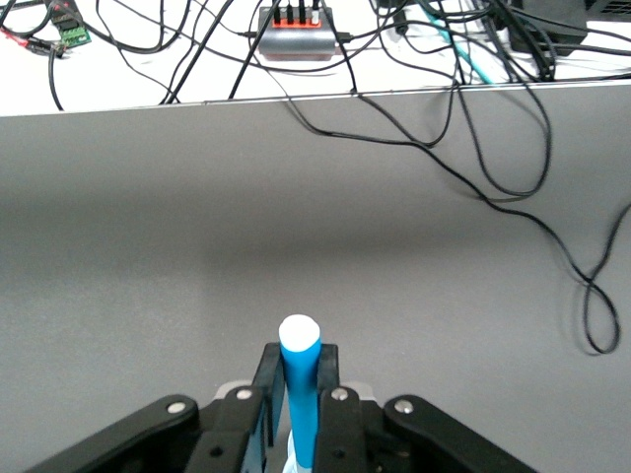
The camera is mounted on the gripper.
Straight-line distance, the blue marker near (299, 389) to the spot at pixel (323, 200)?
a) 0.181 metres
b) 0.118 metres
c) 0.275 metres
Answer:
c
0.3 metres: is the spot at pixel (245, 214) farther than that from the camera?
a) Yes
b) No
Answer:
a
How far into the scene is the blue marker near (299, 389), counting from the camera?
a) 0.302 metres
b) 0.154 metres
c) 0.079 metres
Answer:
b
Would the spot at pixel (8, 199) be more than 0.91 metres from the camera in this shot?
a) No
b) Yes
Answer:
a
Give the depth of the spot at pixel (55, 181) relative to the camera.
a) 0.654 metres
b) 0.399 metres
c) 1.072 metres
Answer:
b
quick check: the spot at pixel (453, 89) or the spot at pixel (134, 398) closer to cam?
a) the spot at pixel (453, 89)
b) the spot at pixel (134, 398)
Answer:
b
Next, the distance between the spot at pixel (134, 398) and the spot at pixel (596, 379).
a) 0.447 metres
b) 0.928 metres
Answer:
a
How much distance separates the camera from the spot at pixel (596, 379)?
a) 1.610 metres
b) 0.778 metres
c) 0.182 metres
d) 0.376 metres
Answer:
d
